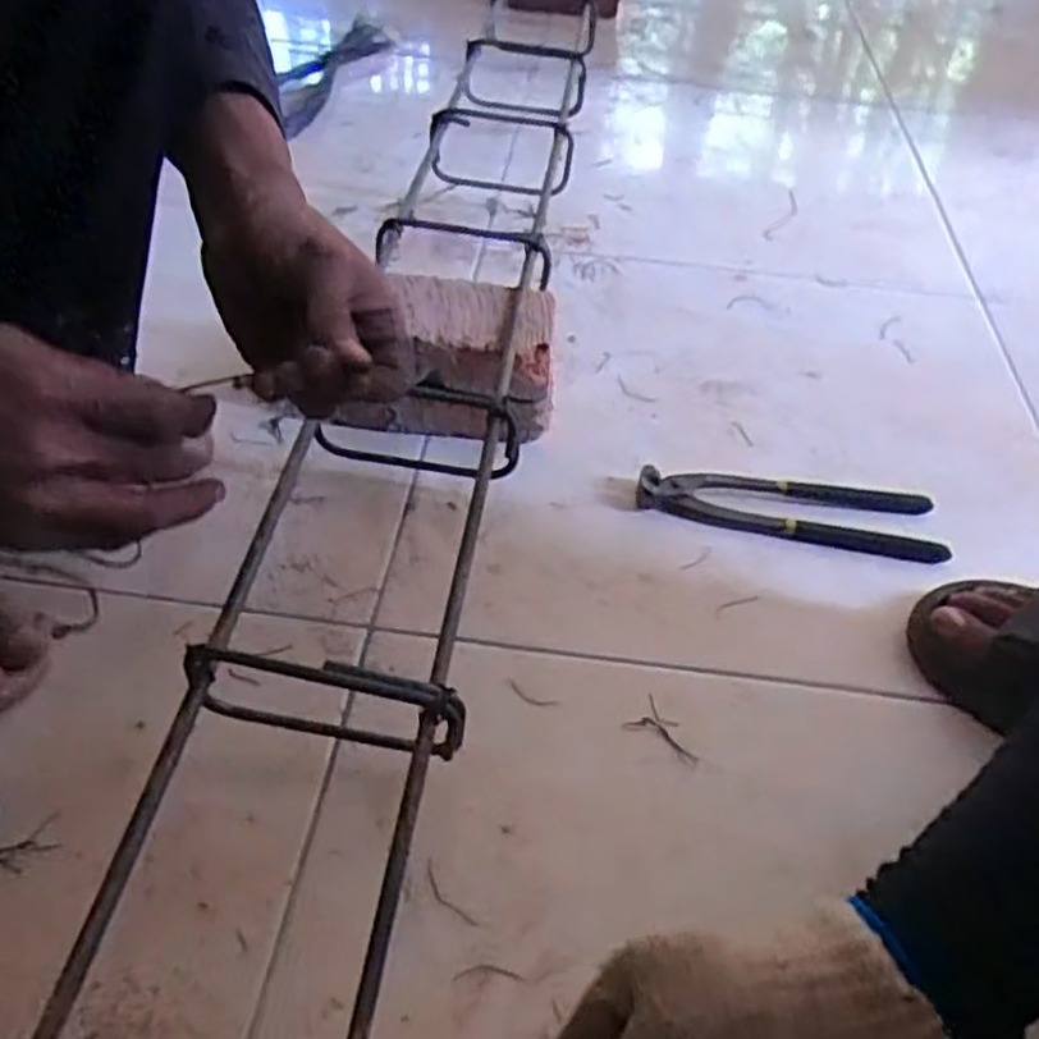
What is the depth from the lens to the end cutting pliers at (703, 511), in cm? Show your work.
Opposite edges: (637, 507), (949, 547)
Actual size across the view: about 23.5 cm
Size in the image = sqrt((949 - 637)^2 + (547 - 507)^2) = 315 px
Focal length: about 910 px
Depth = focal length * actual size / size in the image = 910 * 23.5 / 315 = 67.9 cm
